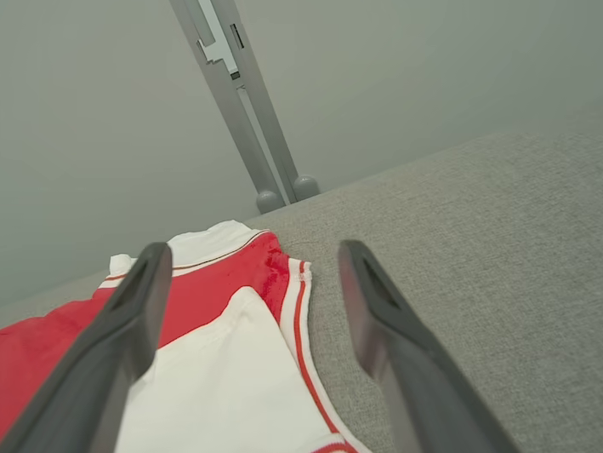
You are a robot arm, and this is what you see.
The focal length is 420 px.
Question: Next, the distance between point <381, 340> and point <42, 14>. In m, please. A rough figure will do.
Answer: 0.67 m

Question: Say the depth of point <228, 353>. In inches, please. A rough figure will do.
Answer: 10 in

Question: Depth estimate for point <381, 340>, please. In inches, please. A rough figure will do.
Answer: 3 in

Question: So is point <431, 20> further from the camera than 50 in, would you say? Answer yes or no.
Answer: no

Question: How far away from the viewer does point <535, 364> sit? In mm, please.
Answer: 201 mm

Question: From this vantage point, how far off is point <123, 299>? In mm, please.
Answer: 83 mm

